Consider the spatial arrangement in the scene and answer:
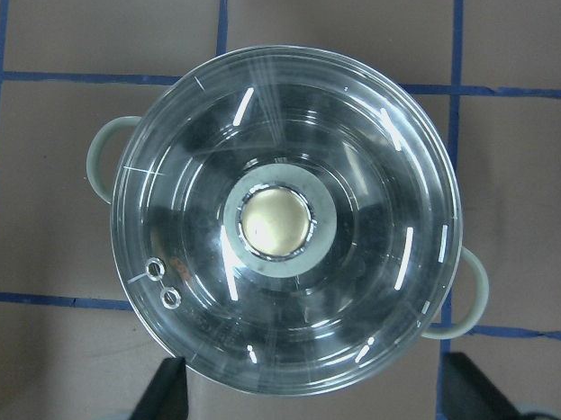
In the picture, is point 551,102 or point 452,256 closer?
point 452,256

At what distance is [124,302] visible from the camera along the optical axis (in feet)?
1.420

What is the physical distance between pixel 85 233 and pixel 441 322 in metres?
0.375

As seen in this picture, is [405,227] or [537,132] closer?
[405,227]

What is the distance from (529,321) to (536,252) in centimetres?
6.8

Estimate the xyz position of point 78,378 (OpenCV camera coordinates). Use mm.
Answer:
(-210, 175, 433)

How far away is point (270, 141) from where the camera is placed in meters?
0.350

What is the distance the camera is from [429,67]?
0.418 meters

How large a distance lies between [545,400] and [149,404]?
0.433 metres

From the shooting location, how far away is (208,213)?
0.355m

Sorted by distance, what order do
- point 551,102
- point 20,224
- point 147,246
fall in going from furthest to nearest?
point 20,224, point 551,102, point 147,246

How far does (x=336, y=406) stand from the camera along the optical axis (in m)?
0.415

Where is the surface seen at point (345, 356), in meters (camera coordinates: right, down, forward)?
(0.046, 0.105, 0.296)

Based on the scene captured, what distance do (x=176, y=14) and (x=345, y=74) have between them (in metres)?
0.238

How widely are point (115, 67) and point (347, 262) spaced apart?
0.313 meters

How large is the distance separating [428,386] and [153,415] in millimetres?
370

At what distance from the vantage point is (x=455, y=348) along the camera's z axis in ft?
1.345

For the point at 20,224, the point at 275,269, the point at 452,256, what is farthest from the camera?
the point at 20,224

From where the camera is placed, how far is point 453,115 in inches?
16.36

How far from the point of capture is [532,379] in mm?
404

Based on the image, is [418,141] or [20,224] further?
[20,224]

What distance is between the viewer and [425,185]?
0.972 ft

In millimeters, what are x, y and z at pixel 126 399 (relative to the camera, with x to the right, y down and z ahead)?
(-158, 196, 429)
